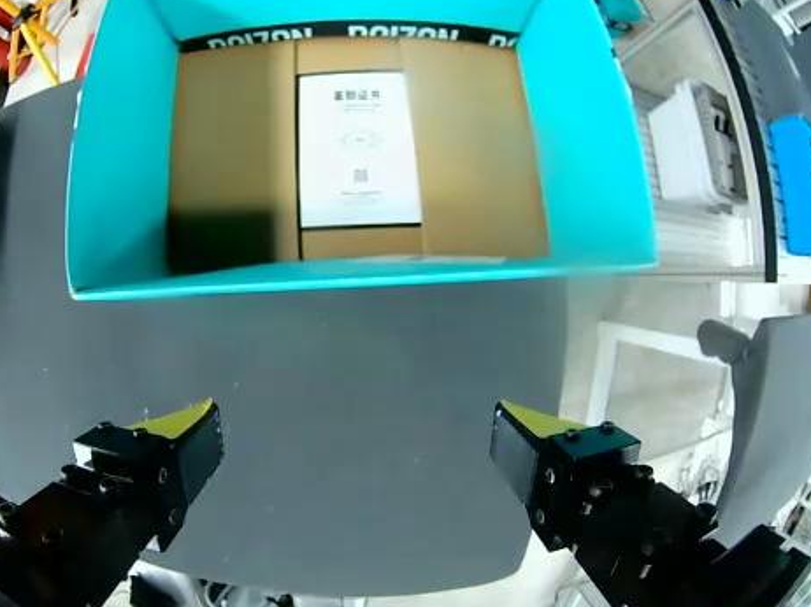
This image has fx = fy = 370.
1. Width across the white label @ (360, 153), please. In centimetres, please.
11.4 centimetres
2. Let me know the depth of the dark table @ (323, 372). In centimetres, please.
34.9 centimetres
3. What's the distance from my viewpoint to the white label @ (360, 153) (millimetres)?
346 millimetres
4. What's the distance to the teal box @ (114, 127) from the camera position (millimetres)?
235 millimetres
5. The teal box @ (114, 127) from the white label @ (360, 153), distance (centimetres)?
22.9 centimetres
